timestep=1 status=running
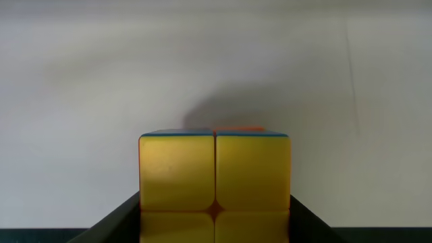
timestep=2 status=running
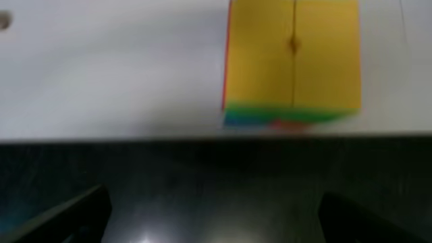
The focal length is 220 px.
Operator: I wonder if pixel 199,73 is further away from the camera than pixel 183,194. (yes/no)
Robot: no
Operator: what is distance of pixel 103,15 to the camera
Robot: The camera is 0.133 metres from pixel 103,15.
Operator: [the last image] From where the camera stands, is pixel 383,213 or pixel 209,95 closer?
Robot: The closer one is pixel 209,95.
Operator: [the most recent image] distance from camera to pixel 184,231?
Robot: It's about 0.205 metres away.
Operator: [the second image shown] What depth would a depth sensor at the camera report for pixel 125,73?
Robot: Pixel 125,73 sits about 0.129 metres away.
